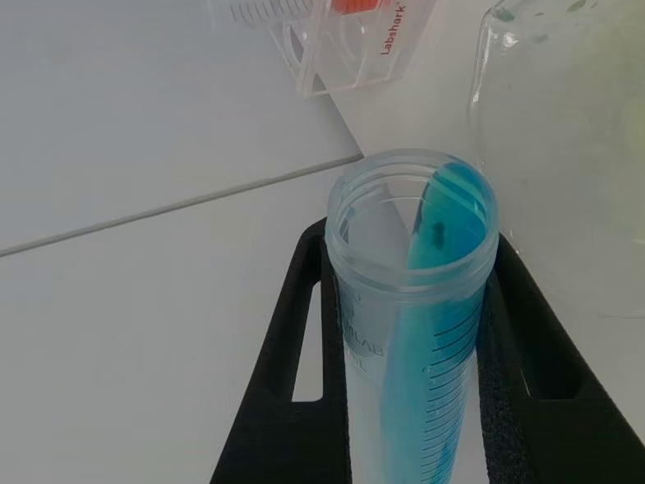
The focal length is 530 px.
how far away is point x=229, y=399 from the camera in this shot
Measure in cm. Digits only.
34.1

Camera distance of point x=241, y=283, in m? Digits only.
0.376

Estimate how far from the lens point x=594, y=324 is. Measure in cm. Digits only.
28.1

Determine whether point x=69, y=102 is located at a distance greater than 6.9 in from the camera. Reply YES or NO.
YES

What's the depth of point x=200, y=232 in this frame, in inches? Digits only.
15.2

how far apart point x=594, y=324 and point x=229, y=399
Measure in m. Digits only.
0.225

